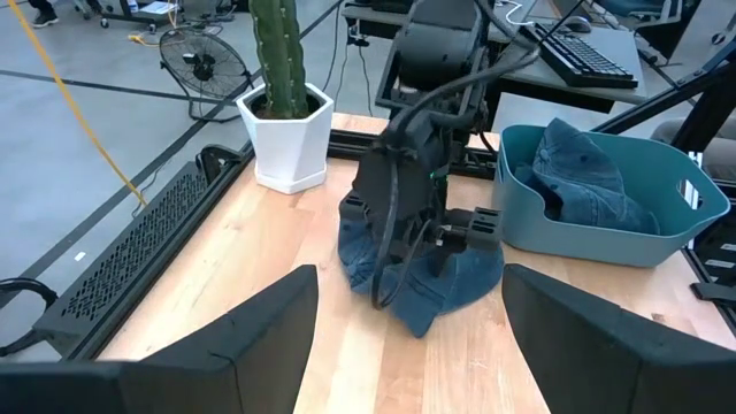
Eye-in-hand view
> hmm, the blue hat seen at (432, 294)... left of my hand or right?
right
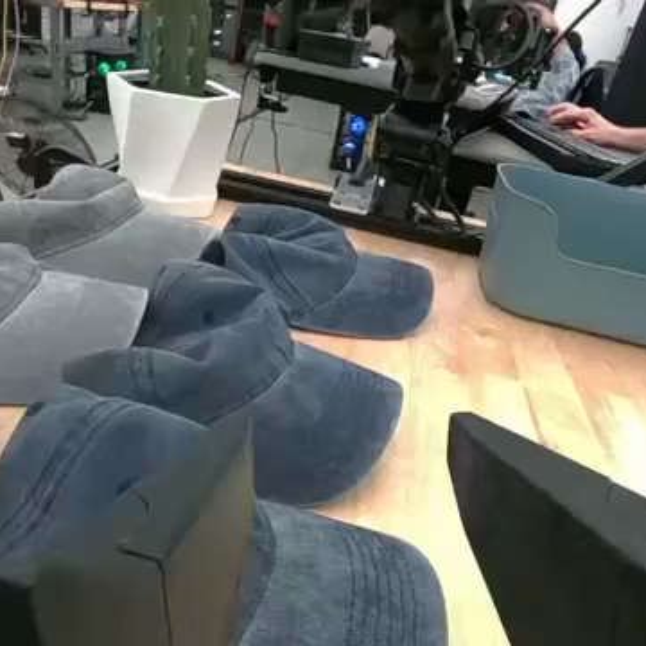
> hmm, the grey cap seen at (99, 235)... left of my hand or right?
left
